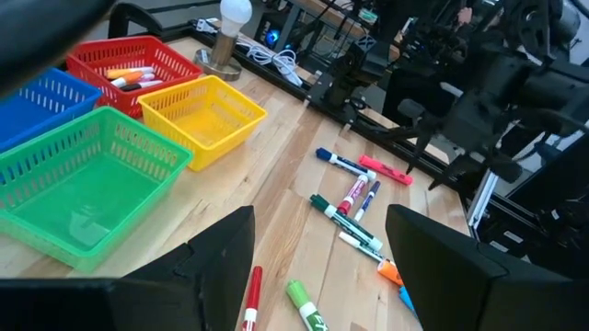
- Would the hand remain short of the orange cap at column 387, row 269 following a 46 cm forward move along its axis? Write 1 for yes and 0 for no.
= 0
- Work out how far left or right the green-capped marker at column 304, row 304 is from the claw. [centimetres]
= 0.3 to the left
- Along the line the hand is pointing, how far ahead of the fingertips does the green-capped marker at column 304, row 304 lie in centimetres?
= 14.2
- If you want to line up with the orange cap at column 387, row 269, is it a left or a right move?
= right
- vertical offset, wrist-cam image, gripper line to the green-capped marker at column 304, row 304
[centimetres]
= 17.9 down
